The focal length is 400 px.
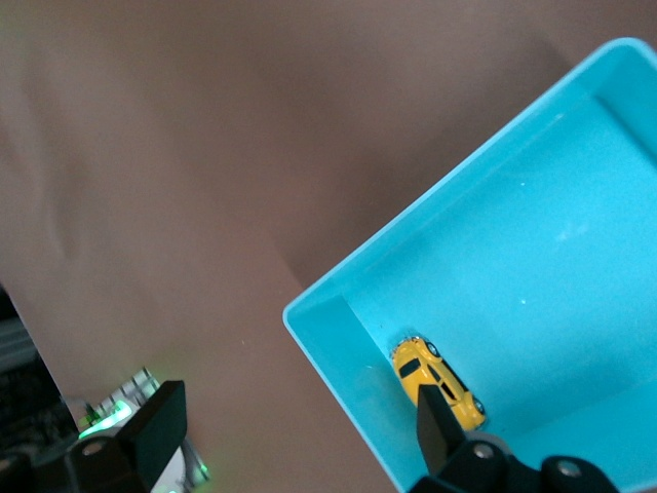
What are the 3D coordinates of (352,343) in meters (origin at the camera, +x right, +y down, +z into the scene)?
(0.021, 0.092, 0.385)

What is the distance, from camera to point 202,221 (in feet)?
1.654

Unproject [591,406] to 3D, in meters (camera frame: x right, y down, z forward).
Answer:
(0.213, 0.129, 0.322)

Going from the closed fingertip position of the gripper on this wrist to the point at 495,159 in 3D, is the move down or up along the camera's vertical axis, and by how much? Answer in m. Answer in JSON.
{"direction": "up", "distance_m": 0.127}

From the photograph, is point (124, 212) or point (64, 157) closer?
point (124, 212)

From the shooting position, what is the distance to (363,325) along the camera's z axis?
0.414 m

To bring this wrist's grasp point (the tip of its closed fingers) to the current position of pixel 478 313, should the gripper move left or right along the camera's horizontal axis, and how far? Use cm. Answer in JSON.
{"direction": "right", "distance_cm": 14.5}

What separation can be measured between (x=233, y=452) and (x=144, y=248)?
30.8cm

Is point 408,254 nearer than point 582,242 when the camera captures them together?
No

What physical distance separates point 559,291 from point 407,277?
0.130 metres

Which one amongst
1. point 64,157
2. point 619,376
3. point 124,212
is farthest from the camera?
point 64,157

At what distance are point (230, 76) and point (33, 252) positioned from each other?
0.527 m

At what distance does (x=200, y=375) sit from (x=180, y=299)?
0.354 feet

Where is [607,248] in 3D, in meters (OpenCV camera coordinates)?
(0.216, 0.000, 0.307)

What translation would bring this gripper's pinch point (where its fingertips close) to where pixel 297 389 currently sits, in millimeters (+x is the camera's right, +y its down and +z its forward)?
(-29, 107, 304)

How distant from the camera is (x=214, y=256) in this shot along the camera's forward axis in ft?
1.650

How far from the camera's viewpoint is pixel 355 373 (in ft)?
1.185

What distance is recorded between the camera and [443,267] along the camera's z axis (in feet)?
1.208

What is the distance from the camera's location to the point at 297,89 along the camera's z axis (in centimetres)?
41.9

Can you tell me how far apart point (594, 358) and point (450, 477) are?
296 mm

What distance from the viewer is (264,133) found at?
444 mm

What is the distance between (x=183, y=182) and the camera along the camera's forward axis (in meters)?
0.512

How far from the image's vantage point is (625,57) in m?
0.227

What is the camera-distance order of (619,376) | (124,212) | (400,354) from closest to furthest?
(619,376) < (400,354) < (124,212)

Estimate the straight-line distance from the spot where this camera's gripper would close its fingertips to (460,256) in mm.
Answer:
240

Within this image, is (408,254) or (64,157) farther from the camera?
(64,157)

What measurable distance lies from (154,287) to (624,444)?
0.546 meters
